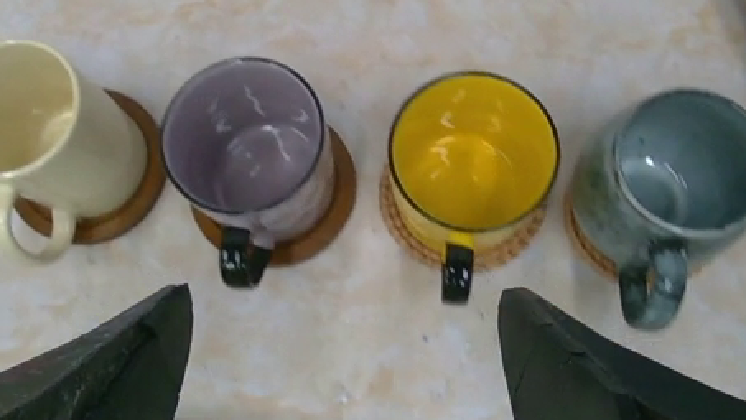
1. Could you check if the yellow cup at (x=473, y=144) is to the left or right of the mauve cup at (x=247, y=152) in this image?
right
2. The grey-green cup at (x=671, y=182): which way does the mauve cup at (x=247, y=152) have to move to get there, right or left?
right
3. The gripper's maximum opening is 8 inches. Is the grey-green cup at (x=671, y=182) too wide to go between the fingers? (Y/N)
N
